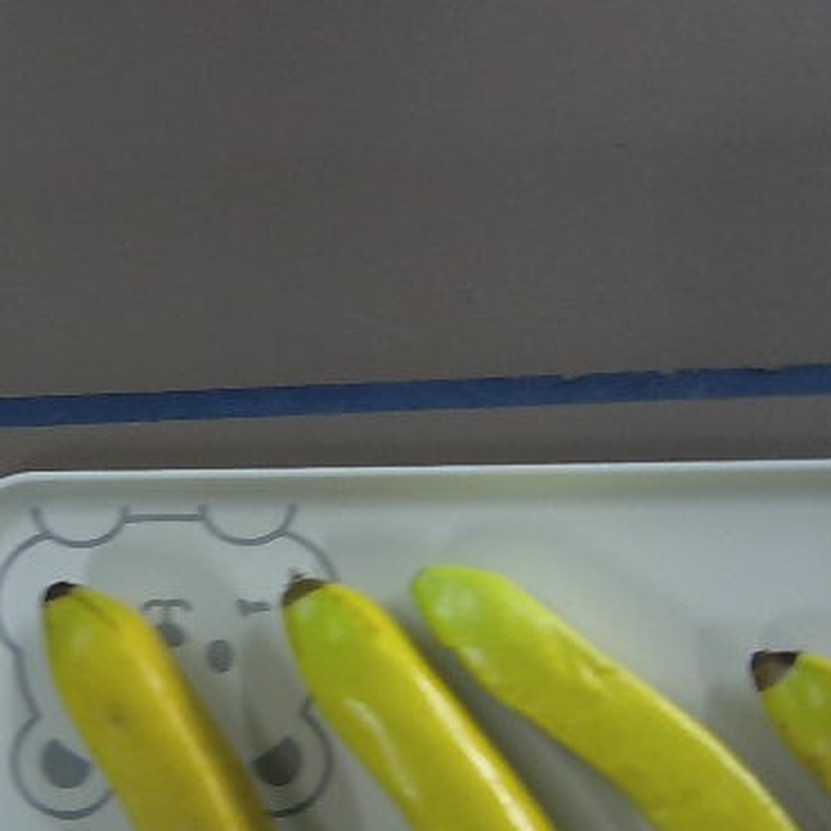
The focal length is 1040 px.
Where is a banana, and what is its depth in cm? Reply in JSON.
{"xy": [174, 769], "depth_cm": 30.2}
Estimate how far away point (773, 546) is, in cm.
33.3
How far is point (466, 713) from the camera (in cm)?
33.6
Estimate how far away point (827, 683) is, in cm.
30.3
